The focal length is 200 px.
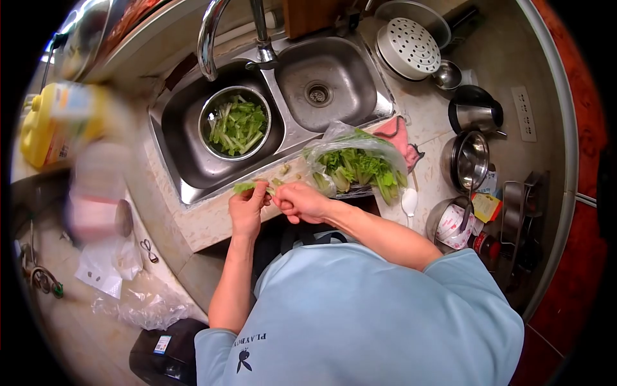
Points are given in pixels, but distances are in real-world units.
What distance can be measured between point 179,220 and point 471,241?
111.4 centimetres

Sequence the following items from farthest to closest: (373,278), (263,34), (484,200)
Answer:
(484,200), (263,34), (373,278)

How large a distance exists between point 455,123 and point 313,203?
591mm

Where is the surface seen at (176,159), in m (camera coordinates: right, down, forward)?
(-0.545, -0.135, 0.649)

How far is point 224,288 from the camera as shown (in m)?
0.33

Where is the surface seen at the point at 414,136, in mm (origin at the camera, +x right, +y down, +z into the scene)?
(334, -184, 566)

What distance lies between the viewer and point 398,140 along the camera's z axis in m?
0.53

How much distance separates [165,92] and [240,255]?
581 mm

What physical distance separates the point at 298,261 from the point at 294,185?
5.82 inches

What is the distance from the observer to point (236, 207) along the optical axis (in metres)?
0.36

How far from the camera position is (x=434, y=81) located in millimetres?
500

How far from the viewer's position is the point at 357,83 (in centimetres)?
66.0

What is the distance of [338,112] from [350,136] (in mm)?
261

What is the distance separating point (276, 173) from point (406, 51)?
49.0 cm

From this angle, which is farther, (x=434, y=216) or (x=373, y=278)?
(x=434, y=216)

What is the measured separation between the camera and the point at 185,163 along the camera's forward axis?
66.3cm

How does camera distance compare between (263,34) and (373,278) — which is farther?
(263,34)

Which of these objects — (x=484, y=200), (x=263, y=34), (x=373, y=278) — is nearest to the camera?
(x=373, y=278)

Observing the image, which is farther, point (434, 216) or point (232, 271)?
point (434, 216)

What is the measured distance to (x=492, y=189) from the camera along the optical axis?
50.6 cm

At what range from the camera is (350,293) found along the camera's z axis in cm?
23.8

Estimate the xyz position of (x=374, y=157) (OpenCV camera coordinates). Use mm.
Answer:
(152, -88, 467)

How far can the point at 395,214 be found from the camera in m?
0.60
